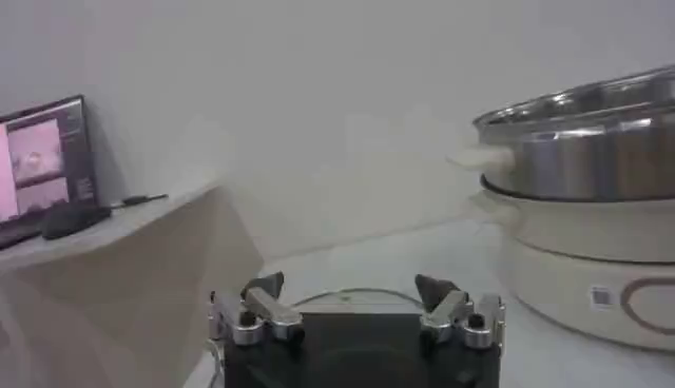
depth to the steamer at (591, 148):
27 cm
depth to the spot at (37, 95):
77 cm
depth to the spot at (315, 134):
72 cm
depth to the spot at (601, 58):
61 cm
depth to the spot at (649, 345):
29 cm
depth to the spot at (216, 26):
69 cm
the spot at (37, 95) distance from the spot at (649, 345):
111 cm
